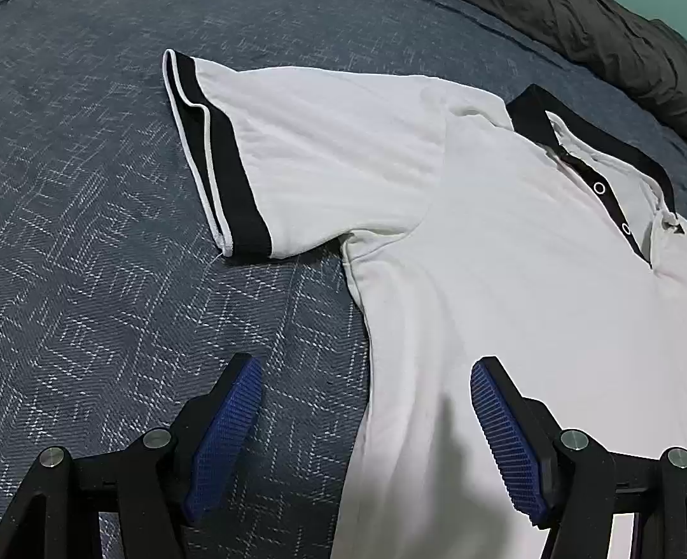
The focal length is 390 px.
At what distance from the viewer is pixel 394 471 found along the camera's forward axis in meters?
0.131

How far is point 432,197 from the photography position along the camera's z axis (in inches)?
8.37

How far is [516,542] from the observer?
121 millimetres

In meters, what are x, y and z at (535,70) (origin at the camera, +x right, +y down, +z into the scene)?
(0.289, -0.315, 0.481)

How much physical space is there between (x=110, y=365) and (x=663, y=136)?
3.097 feet

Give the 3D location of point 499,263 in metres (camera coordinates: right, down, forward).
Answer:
(0.085, -0.008, 0.203)

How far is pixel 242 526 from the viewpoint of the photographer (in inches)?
4.49

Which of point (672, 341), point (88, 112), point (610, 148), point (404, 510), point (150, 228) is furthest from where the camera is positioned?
point (610, 148)

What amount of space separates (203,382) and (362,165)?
0.454 feet

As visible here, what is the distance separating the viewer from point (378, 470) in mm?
130

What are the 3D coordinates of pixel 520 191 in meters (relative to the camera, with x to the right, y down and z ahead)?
(0.121, -0.060, 0.246)

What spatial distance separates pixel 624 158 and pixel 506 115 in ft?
0.670

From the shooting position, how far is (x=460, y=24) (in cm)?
48.4

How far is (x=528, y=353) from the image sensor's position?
176mm

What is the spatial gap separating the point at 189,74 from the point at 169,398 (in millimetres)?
183

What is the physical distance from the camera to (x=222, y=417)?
8.8 centimetres

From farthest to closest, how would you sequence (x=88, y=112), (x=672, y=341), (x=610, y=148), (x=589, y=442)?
(x=610, y=148)
(x=672, y=341)
(x=88, y=112)
(x=589, y=442)

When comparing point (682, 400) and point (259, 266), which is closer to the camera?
point (259, 266)

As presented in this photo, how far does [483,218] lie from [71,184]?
0.733 ft

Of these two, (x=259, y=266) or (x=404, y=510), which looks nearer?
(x=404, y=510)

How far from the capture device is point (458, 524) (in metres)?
0.123

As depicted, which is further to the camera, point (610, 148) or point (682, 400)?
point (610, 148)
